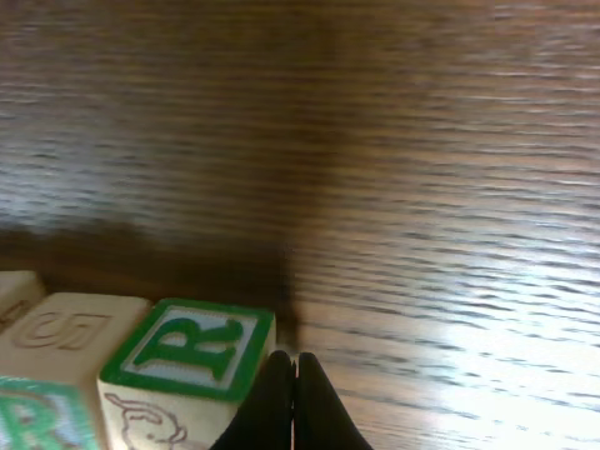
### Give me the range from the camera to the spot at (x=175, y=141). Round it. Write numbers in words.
Nine centimetres.

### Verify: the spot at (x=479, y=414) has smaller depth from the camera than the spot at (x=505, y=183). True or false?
False.

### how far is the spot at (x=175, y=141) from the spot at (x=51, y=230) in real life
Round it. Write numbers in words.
Four centimetres.

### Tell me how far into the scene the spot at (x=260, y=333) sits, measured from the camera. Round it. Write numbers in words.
Nine centimetres.

